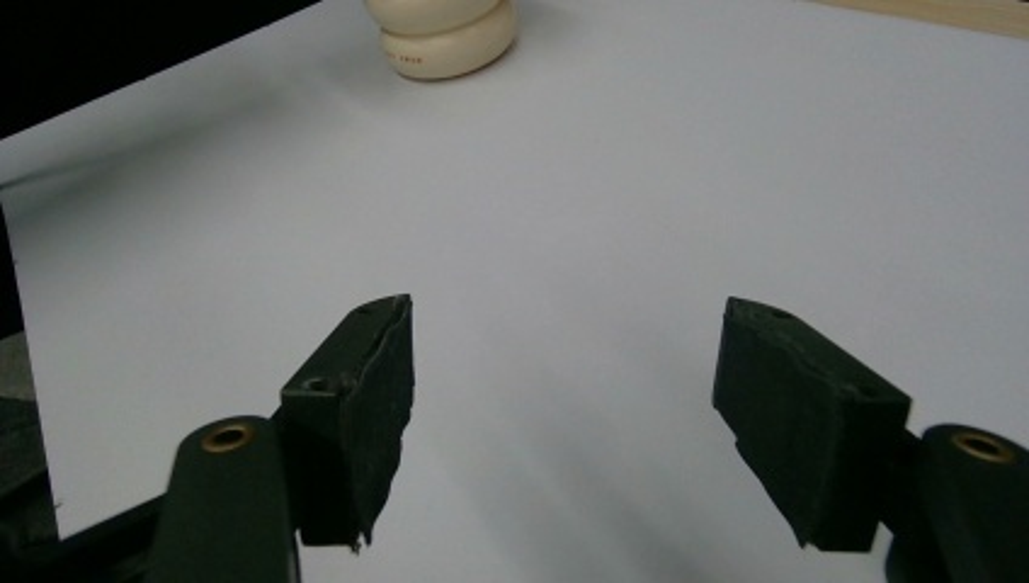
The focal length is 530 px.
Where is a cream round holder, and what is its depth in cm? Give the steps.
Location: (445, 37)
Edge pixels: (382, 40), (513, 40)
Size in pixels = 513 - 382 = 131 px
True size: about 9.1 cm
Distance from the camera = focal length * true size / size in pixels = 530 * 9.1 / 131 = 36.8 cm
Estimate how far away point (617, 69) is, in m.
0.342
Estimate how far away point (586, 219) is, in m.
0.257
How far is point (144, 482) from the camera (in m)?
0.211
